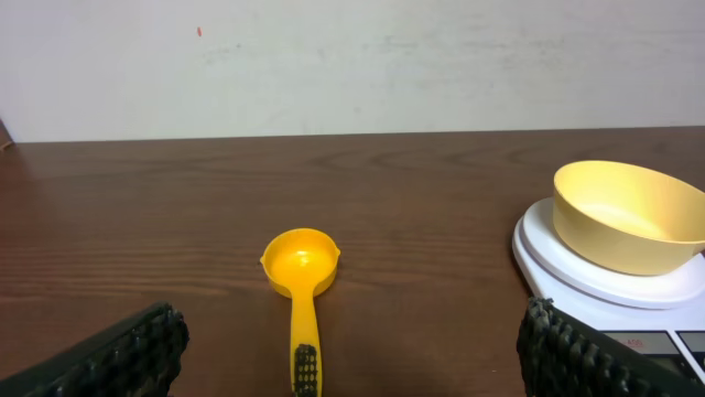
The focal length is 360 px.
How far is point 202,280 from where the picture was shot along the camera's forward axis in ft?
1.07

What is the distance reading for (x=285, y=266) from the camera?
0.32 meters

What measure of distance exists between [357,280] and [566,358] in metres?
0.26

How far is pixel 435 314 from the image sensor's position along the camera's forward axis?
29.2 cm

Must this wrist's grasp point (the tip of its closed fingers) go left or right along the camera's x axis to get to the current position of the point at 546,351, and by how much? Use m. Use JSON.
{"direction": "right", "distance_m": 0.046}

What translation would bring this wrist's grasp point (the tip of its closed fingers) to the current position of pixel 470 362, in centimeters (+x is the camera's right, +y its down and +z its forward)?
(8.4, 8.4, 16.1)

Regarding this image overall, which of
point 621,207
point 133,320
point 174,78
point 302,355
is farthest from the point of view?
point 174,78

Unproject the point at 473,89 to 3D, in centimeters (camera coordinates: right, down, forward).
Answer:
(19.0, -17.7, 58.2)

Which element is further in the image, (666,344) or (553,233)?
(553,233)

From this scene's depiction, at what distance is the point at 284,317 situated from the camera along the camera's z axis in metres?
0.29

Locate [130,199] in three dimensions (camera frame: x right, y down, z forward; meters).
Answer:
(-0.282, 0.000, 0.444)

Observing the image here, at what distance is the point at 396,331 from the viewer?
0.28 meters

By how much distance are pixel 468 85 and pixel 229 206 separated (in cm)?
41.4

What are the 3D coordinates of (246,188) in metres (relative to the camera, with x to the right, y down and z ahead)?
(-0.143, -0.014, 0.463)

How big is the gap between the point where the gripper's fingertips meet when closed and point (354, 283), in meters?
0.23

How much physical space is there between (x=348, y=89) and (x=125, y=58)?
13.37 inches

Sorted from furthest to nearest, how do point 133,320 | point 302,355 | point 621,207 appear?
point 621,207, point 302,355, point 133,320

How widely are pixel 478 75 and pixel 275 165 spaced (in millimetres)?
350

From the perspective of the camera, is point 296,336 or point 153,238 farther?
point 153,238

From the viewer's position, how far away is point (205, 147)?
0.57m

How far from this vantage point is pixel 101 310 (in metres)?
0.30

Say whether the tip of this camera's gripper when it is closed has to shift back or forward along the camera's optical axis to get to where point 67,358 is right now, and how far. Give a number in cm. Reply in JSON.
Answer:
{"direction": "back", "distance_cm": 3.4}

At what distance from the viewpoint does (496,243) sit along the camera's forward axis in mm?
366

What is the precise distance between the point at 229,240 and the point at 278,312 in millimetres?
114

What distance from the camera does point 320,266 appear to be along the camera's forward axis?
32.3cm

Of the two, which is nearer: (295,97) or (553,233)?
(553,233)

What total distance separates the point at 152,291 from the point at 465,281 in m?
0.28
